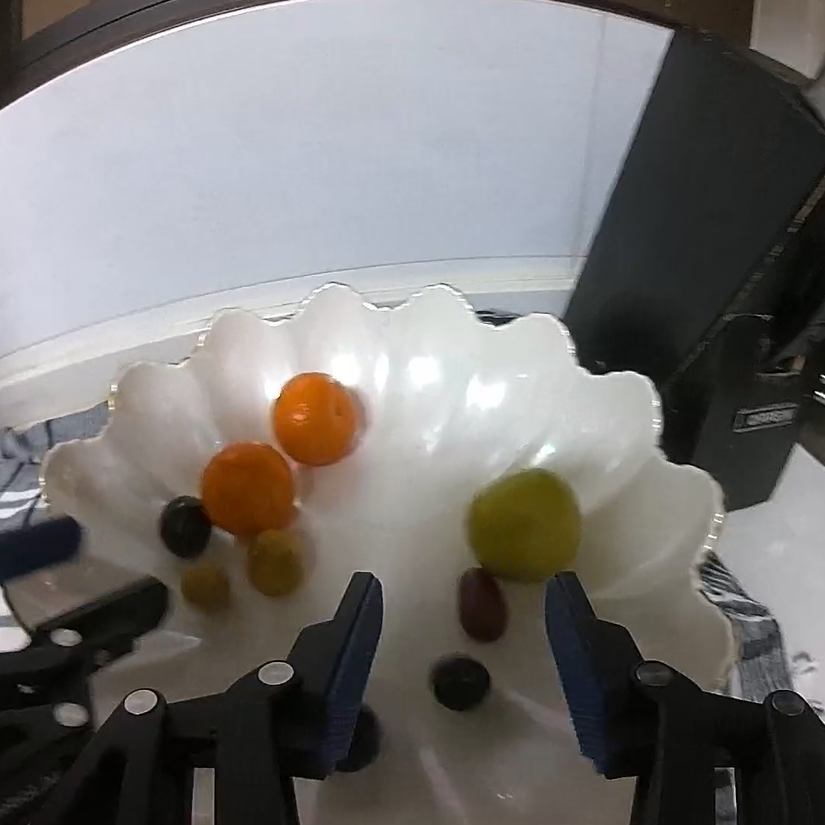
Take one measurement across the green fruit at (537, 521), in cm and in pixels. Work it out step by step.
Real size ≈ 4.5 cm
Edge pixels: (474, 553), (576, 502)
Size in pixels = sqrt((576 - 474)^2 + (553 - 502)^2) = 114 px
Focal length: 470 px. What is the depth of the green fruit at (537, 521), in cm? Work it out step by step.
Depth = focal length * real size / size in pixels = 470 * 4.5 / 114 = 18.6 cm
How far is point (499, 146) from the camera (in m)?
0.248
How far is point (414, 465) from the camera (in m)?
0.243
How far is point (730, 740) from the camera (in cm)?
6.3
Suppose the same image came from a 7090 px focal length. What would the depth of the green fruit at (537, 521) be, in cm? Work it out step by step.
Depth = focal length * real size / size in pixels = 7090 * 4.5 / 114 = 279.9 cm
